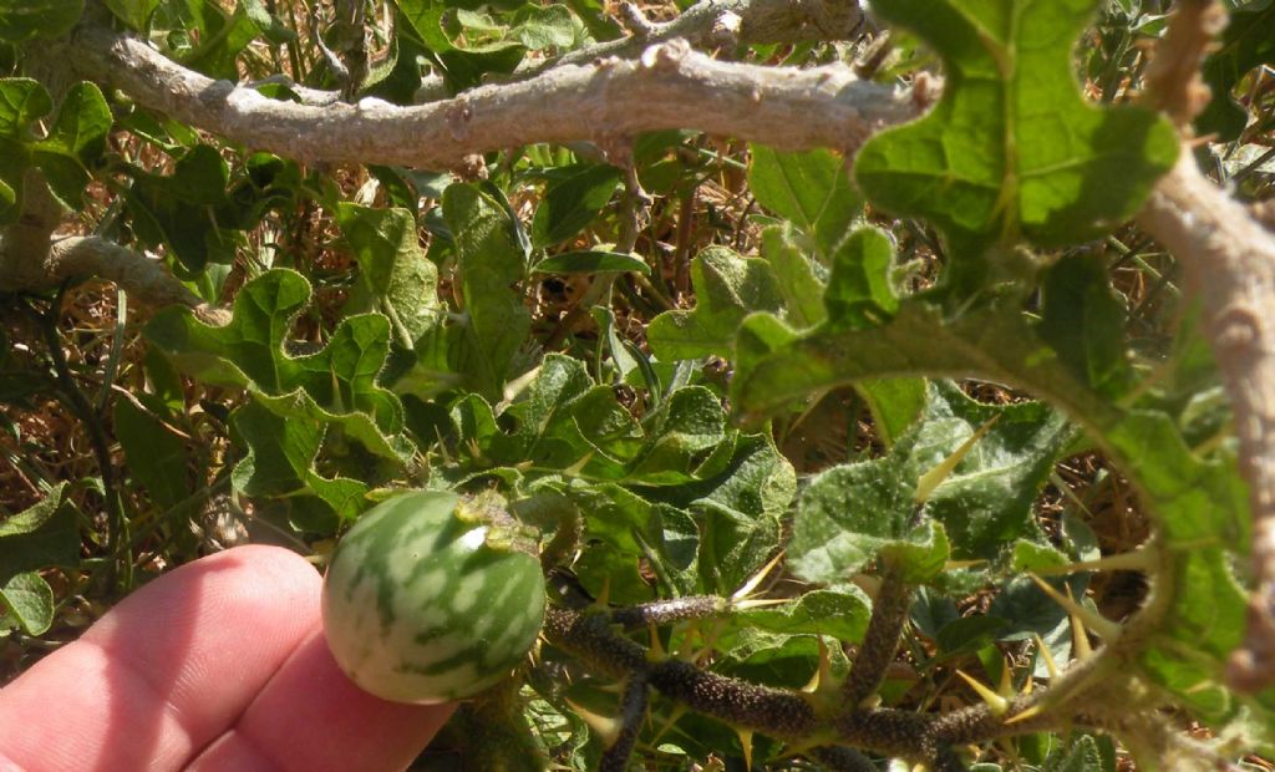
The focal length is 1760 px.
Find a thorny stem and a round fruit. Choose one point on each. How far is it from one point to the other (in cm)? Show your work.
Thorny stem: at (809, 720), depth ≈ 20.5 cm
Round fruit: at (430, 599), depth ≈ 21.4 cm
Gap in the image plane ≈ 4.7 cm
Depth gap = 21.4 - 20.5 = 0.9 cm
Distance = sqrt(gap in the image plane^2 + depth gap^2) = sqrt(4.7^2 + 0.9^2) = 4.8 cm
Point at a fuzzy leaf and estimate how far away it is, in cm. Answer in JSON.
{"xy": [486, 289], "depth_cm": 24.8}
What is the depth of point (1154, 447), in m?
0.157
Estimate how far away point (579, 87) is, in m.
0.196
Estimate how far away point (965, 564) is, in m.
0.195
